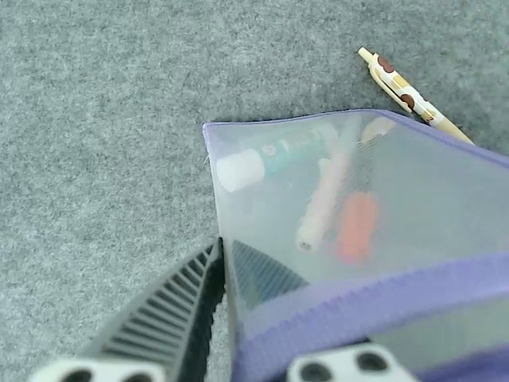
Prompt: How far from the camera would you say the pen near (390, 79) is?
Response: Approximately 25.1 cm

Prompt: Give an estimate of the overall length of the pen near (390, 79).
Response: Approximately 8.4 cm

